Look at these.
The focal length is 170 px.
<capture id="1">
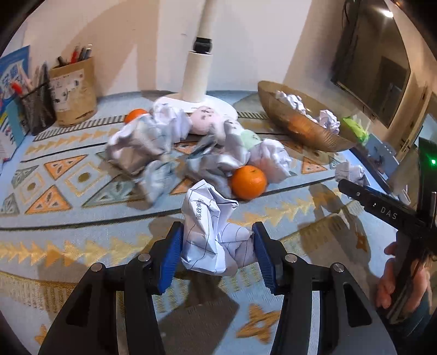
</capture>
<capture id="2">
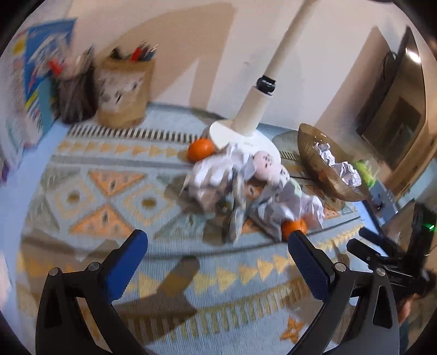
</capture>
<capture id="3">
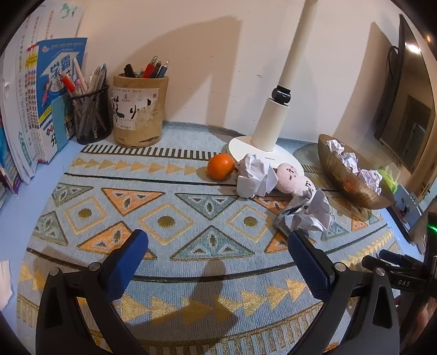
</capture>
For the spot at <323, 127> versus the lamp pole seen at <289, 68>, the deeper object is the spot at <323, 127>.
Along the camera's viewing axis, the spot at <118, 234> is 5.6 in out.
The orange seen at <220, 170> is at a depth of 8.8 in.
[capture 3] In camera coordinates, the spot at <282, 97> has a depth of 10.0 in.
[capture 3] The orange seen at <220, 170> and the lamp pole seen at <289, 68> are 8.5 in apart.
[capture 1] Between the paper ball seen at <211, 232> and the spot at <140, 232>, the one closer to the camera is the paper ball seen at <211, 232>.
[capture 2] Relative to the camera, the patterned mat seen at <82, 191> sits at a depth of 6.1 in.
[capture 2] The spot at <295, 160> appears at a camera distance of 15.2 in.
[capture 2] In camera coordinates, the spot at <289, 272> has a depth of 7.1 in.
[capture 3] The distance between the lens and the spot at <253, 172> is 7.9 in.
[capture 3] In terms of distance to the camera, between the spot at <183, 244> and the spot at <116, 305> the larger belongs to the spot at <183, 244>.
